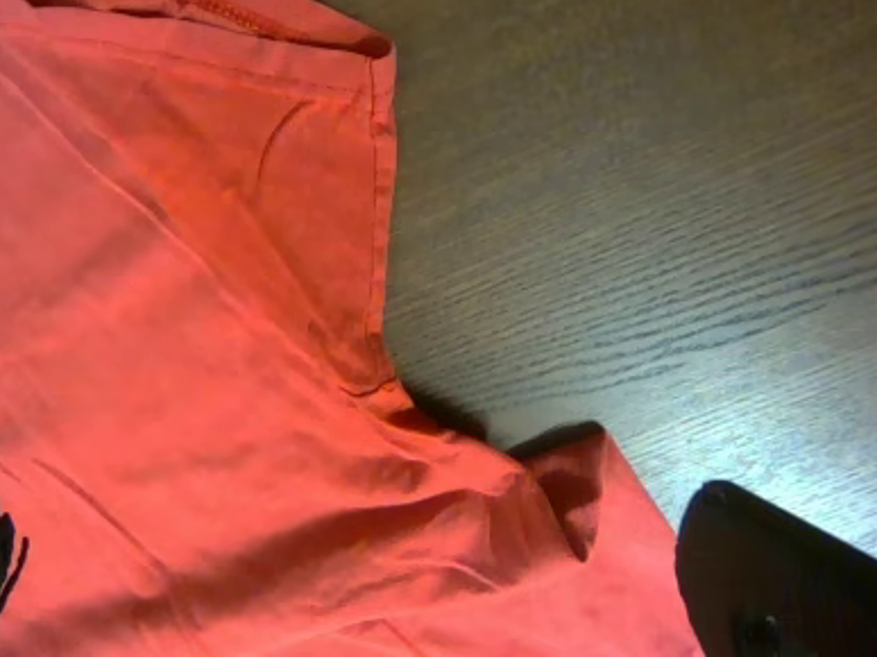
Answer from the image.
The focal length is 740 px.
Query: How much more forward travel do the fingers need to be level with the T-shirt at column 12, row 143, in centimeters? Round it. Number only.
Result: 19
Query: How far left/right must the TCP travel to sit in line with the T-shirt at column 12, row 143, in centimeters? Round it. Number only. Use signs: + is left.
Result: 12
